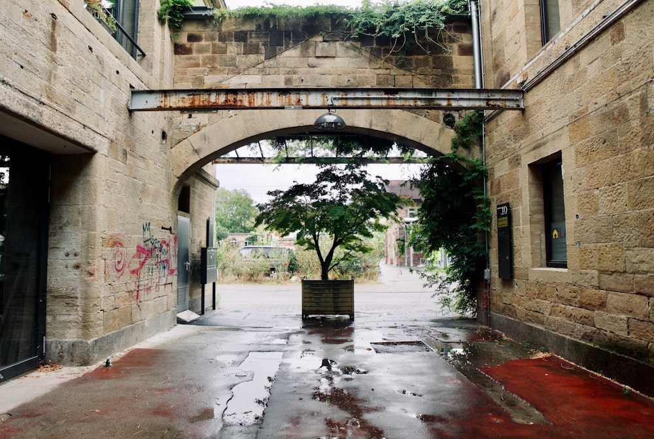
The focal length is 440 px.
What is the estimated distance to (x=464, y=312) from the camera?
9719 millimetres

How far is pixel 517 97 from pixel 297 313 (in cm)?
681

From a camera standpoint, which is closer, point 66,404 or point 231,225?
point 66,404

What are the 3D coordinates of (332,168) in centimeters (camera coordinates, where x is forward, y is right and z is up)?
(1045, 13, 121)

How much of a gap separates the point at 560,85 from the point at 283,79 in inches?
187

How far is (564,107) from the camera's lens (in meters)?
5.50

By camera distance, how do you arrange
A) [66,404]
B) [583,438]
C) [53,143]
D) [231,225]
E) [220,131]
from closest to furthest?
1. [583,438]
2. [66,404]
3. [53,143]
4. [220,131]
5. [231,225]

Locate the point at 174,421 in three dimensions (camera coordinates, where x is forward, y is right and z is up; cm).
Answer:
(362, -124, -165)

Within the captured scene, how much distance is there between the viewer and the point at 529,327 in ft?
21.0

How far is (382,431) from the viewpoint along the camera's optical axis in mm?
3377

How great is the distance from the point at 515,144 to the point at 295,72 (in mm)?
4125

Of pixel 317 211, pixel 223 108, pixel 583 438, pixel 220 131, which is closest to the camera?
pixel 583 438

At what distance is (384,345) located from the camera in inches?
259

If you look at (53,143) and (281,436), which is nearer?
(281,436)

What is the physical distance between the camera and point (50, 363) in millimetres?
5242

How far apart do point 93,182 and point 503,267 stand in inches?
242

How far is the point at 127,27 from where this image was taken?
25.7ft

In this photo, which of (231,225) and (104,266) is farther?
(231,225)

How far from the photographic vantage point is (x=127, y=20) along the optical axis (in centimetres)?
784

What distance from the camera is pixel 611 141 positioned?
464 cm

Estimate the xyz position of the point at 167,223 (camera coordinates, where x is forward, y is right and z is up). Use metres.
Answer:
(7.84, -2.83, -0.06)

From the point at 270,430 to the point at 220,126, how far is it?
19.5 feet

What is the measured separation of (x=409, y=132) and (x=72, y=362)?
249 inches
